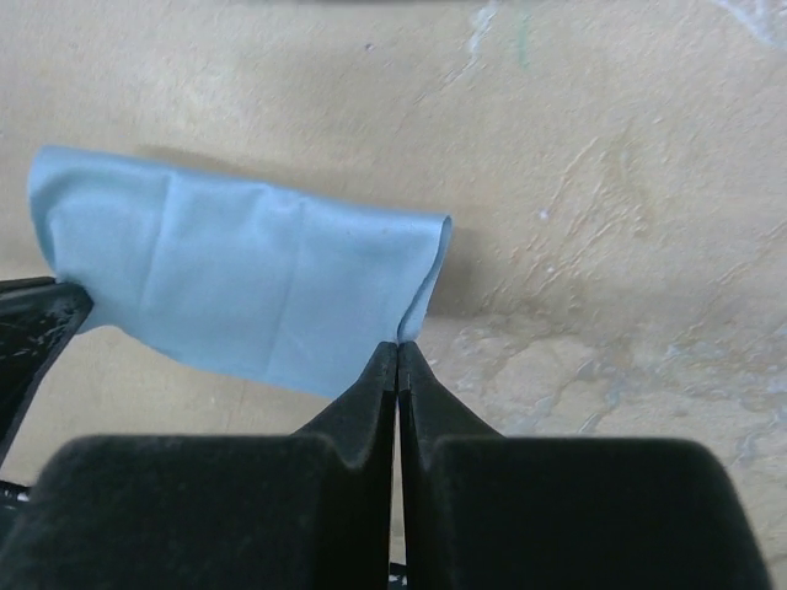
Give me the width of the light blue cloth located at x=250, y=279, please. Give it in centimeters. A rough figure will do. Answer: about 7 centimeters
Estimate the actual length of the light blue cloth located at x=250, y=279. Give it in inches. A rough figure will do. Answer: about 5 inches
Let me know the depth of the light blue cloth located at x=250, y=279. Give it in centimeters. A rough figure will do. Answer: about 16 centimeters
